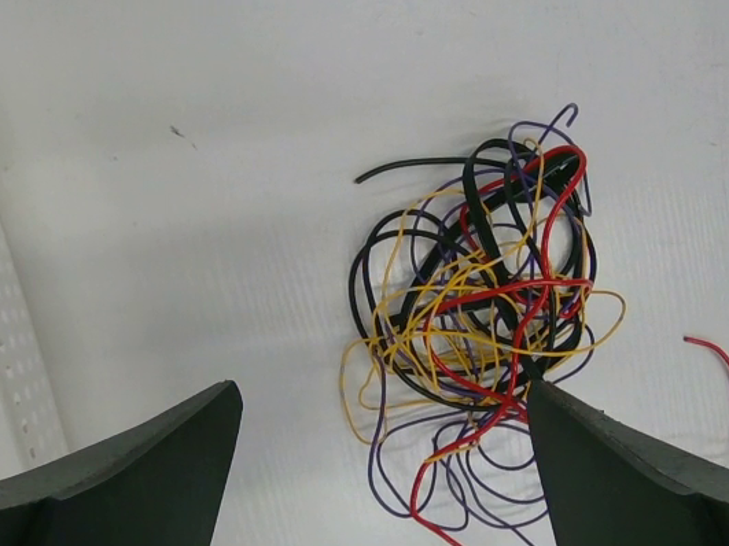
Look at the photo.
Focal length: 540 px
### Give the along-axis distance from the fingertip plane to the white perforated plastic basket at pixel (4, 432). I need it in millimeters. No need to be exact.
14mm

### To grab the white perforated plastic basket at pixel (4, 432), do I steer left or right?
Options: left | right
left

